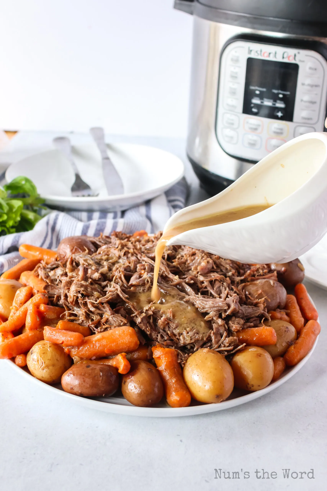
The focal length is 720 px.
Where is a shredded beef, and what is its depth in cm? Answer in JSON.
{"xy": [178, 277], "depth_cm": 83.0}
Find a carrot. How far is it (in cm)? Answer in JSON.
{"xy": [107, 343], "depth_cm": 74.1}
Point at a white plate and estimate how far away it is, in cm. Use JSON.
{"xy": [162, 407], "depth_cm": 69.8}
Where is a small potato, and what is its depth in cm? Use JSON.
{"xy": [90, 380], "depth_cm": 69.7}
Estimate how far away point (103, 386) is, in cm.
69.7
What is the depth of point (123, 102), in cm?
140.7
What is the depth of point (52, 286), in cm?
82.1
